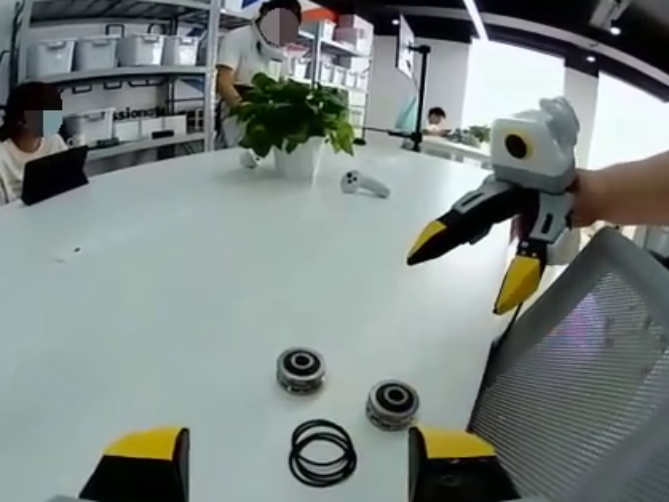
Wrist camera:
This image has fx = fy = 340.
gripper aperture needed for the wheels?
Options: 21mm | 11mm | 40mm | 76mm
40mm
